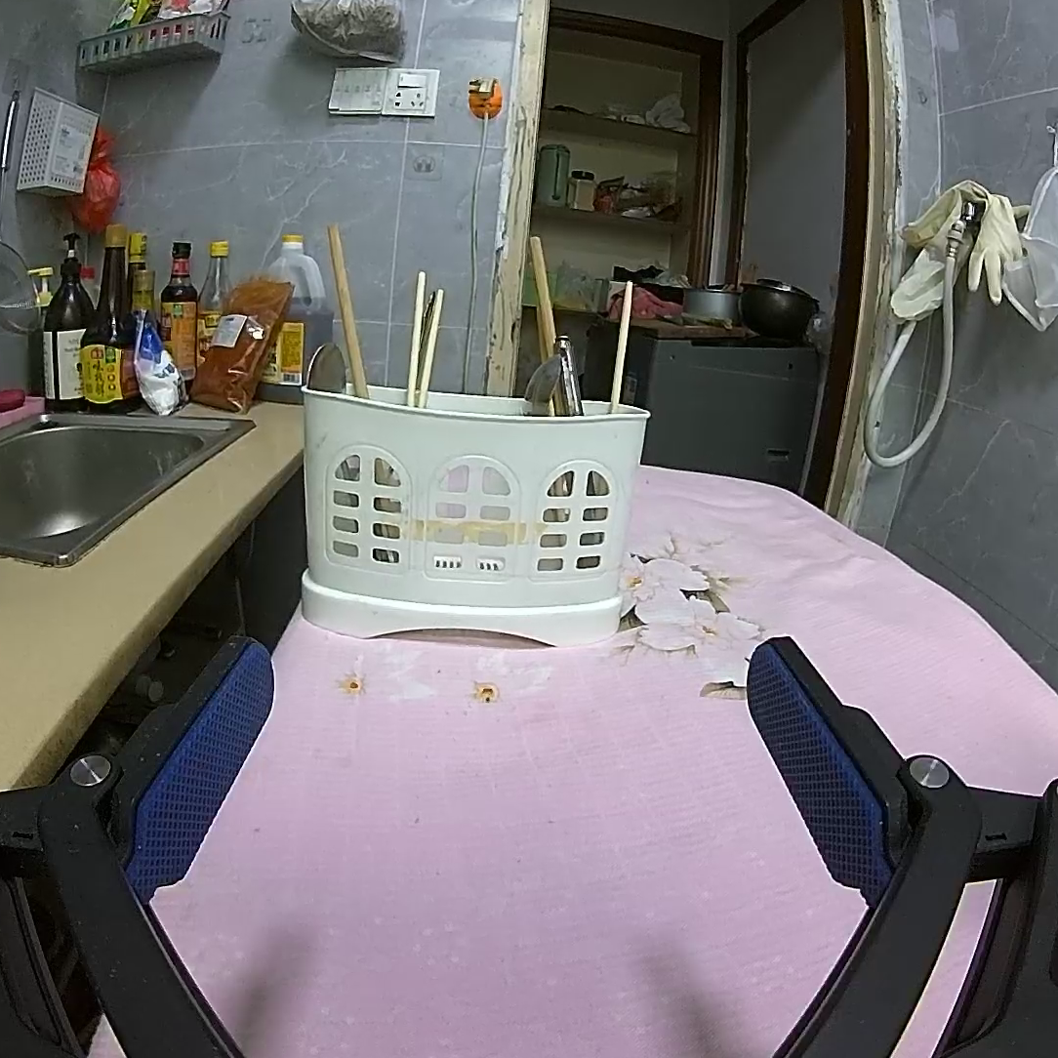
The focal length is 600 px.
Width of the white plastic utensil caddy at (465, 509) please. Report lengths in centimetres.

17.2 cm.

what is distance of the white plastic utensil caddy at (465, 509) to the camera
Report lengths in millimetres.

295 mm.

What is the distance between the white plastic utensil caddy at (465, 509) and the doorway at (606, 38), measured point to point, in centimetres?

232.3 cm.

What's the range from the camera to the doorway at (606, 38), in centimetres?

183.0 cm.

